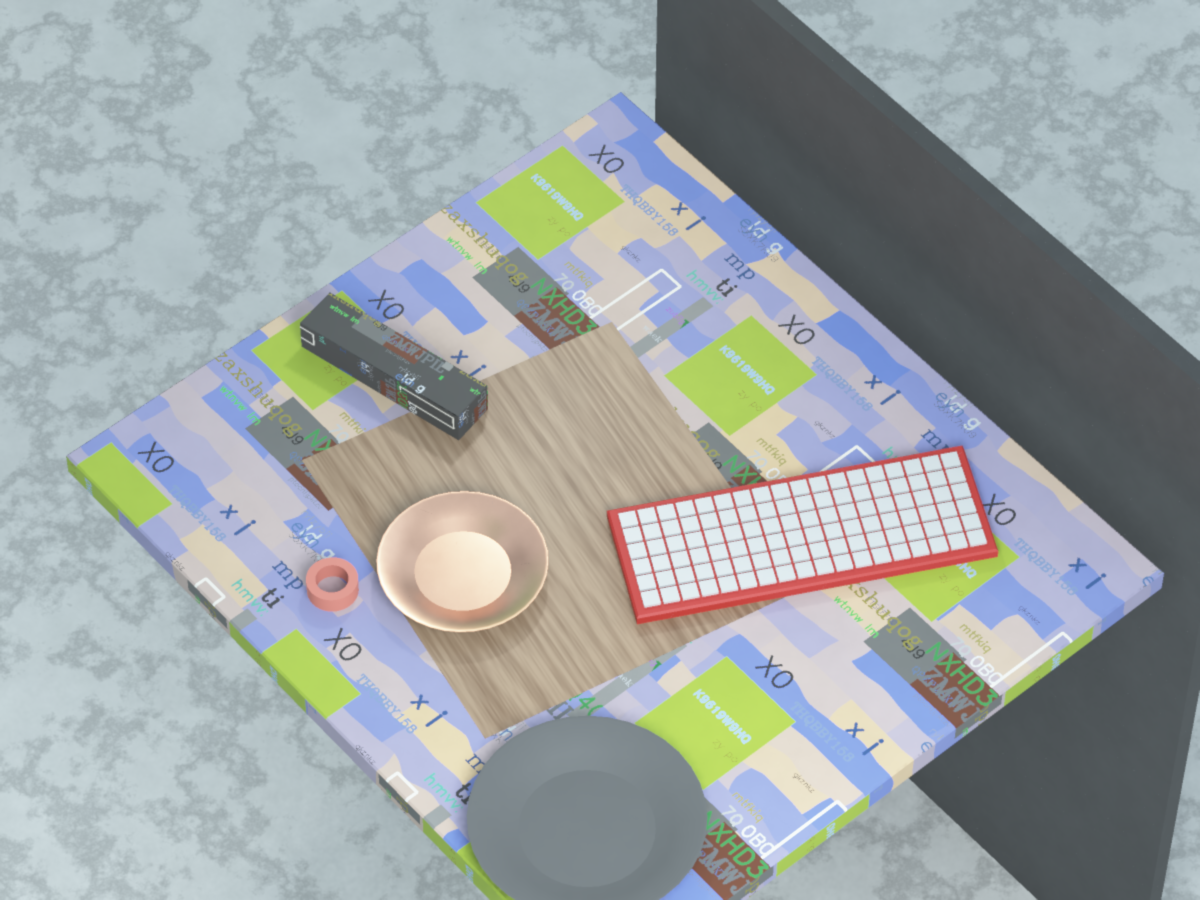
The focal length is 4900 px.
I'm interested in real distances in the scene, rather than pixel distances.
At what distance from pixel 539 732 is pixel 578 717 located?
0.040m

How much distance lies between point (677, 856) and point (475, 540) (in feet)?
1.351

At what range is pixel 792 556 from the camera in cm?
471.7

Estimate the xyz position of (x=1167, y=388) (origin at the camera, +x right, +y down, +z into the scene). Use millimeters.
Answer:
(538, -58, 4649)

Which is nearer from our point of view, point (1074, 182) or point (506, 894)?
point (506, 894)

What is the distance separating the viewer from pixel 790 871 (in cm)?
552.5

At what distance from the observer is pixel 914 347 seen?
5.011 m

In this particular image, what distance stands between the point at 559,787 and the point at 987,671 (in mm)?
428

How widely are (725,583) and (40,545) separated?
134.1 cm

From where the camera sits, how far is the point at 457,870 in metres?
5.525

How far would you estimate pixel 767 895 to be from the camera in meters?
5.507

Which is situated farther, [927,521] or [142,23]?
[142,23]

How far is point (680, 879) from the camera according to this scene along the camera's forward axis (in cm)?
449.4

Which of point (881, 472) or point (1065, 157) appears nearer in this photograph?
point (881, 472)

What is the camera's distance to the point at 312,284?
602.1cm

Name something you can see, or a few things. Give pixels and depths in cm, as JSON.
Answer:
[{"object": "plate", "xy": [587, 813], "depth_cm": 456.0}]

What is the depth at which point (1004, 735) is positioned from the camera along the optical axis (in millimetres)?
5340

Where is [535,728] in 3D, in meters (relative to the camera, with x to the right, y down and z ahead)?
(-0.060, 0.261, 4.591)
